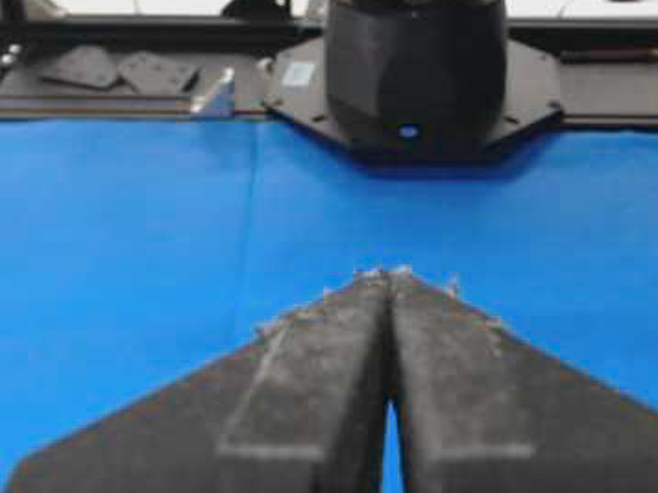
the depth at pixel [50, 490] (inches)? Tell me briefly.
Pixel [50, 490] is at a depth of 3.3 inches.
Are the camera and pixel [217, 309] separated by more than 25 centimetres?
Yes.
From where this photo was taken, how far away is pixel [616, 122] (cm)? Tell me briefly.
In camera coordinates, pixel [616, 122] has a depth of 71.2 centimetres.
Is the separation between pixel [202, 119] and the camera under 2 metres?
Yes.
